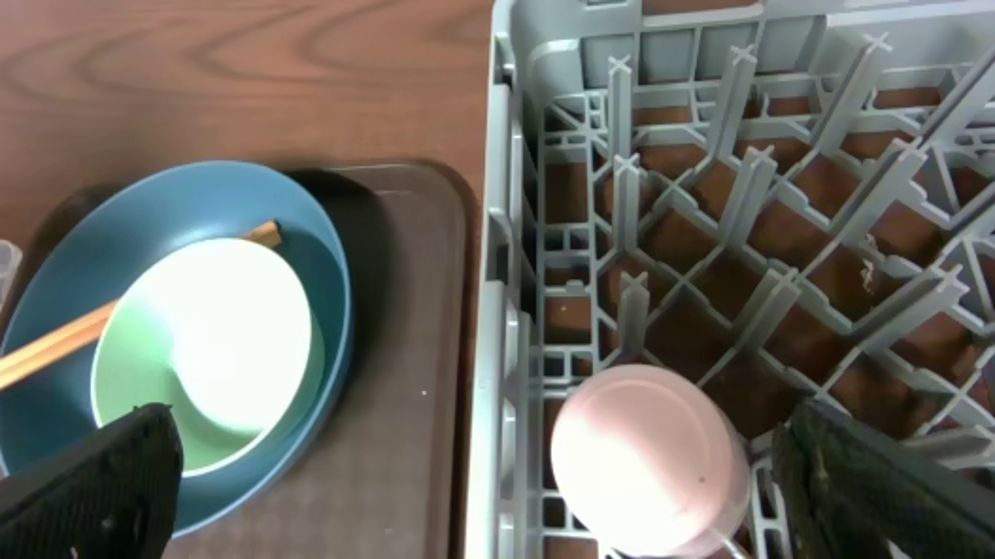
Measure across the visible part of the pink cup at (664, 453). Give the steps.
Real span ≈ 5.7 cm
Opposite edges: (587, 526), (715, 406)
Span in the image = sqrt((715 - 587)^2 + (526 - 406)^2) = 175 px
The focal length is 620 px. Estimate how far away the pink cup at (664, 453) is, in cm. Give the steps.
Distance from the camera = focal length * real span / span in the image = 620 * 5.7 / 175 = 20.2 cm
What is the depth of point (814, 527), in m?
0.087
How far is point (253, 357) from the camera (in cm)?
34.4
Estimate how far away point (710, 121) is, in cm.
32.1
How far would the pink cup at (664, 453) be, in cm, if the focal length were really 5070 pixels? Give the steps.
Distance from the camera = focal length * real span / span in the image = 5070 * 5.7 / 175 = 165.1 cm
